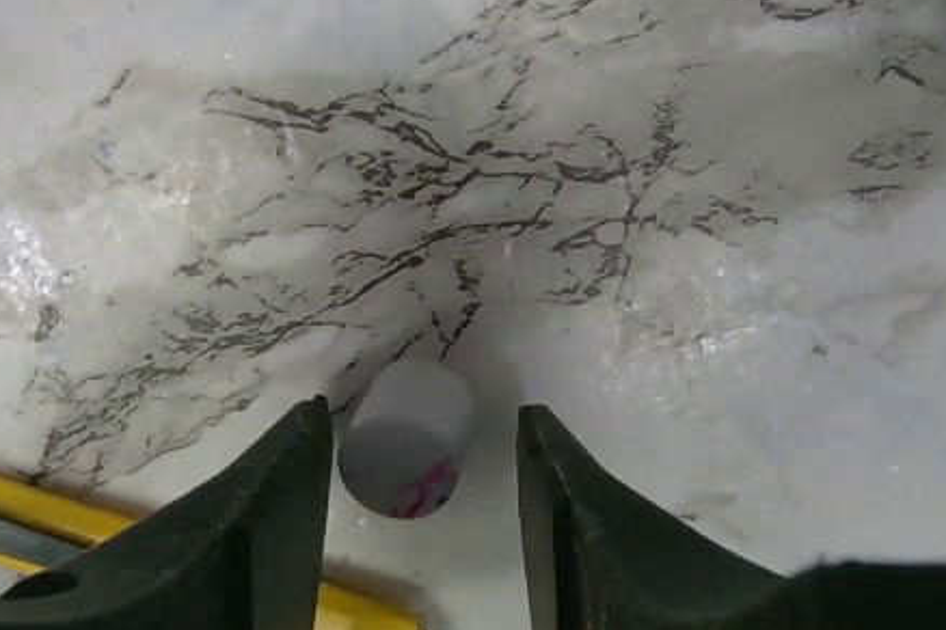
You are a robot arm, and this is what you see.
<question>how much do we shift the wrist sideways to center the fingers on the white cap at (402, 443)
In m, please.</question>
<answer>Left 0.003 m</answer>
